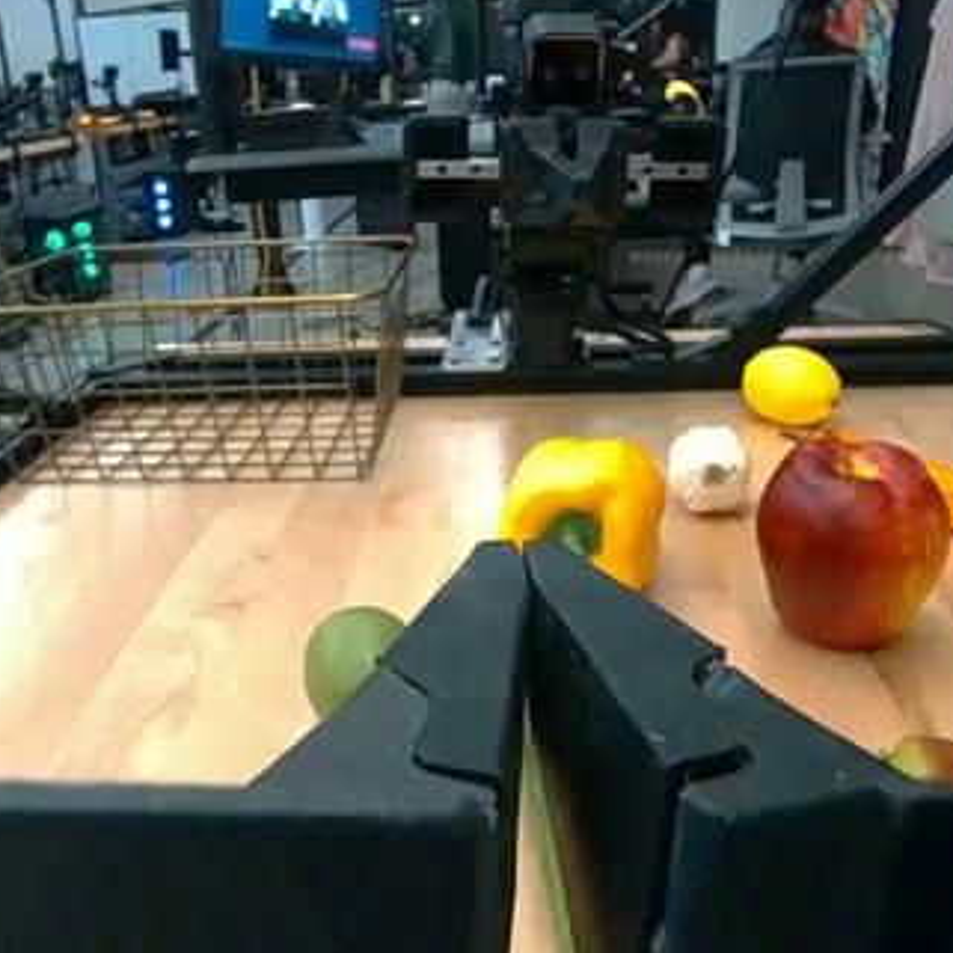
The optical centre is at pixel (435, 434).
**Can you work out the 3D position of the red apple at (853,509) relative to the camera? Please use x right, y down, z forward and give the numbers in millimeters.**
(164, 29, 376)

**Estimate the position of the yellow pepper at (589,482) with respect to the gripper's fingertips: three numbers x, y, z in millimeters, camera axes x right, y down, z forward.**
(58, 2, 320)

